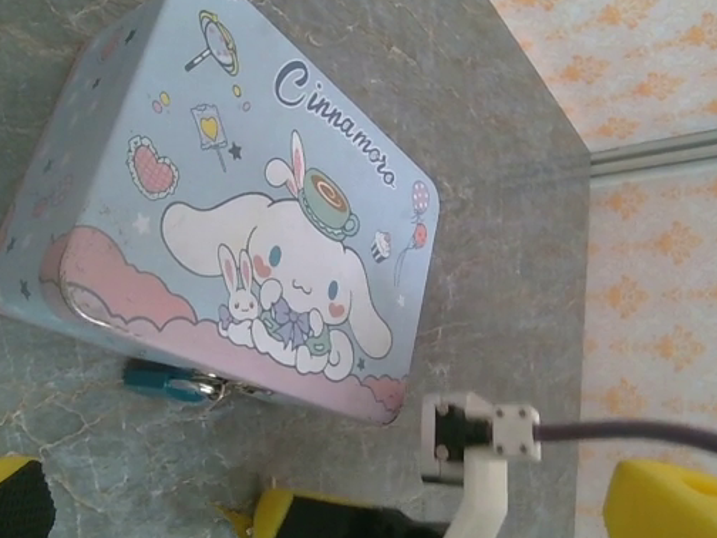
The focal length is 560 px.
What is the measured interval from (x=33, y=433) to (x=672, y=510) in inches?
8.26

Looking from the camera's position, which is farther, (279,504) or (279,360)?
(279,504)

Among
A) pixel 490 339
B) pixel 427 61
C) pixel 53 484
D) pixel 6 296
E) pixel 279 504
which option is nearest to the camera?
pixel 6 296

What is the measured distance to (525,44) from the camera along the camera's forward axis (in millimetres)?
642

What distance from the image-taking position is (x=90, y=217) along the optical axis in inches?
5.95

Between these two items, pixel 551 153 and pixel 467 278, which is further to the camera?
pixel 551 153

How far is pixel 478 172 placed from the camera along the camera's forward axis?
52.2cm

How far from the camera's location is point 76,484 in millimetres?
214

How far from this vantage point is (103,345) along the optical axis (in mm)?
223

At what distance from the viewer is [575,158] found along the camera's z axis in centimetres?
75.3

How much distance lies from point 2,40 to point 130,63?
0.075 m

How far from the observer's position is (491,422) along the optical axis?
23.9cm

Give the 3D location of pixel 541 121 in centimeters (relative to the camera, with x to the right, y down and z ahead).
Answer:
(21.0, -17.0, 66.2)

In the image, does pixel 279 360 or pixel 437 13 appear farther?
pixel 437 13

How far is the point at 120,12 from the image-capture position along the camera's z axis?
0.243 meters

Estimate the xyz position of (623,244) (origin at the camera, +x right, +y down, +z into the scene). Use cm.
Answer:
(37.1, -3.5, 80.9)

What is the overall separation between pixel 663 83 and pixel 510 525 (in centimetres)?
53.3

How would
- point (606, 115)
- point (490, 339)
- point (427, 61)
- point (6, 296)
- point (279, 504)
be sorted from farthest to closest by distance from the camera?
point (606, 115) > point (490, 339) > point (427, 61) > point (279, 504) > point (6, 296)

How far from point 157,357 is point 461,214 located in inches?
13.47

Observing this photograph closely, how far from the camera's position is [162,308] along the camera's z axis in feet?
0.552

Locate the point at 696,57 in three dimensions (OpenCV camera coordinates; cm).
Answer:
(36.9, -23.1, 64.0)

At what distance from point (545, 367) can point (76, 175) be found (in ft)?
1.843

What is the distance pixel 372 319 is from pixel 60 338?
130 millimetres
